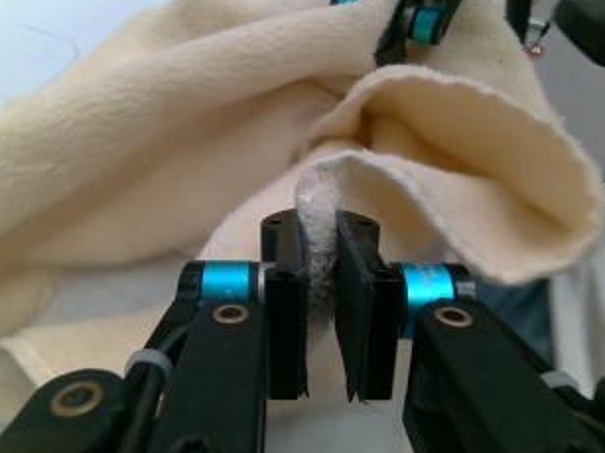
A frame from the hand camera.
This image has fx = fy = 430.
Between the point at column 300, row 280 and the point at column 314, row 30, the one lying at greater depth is the point at column 314, row 30.
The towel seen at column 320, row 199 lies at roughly 12.3 cm from the camera.
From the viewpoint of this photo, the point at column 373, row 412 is 17.0 cm away.
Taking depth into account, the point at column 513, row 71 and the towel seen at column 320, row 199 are 13.5 cm apart.
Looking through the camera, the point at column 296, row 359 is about 8.1 cm away.
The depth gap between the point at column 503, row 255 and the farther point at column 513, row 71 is 8.5 cm.
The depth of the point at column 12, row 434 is 4.8 cm.
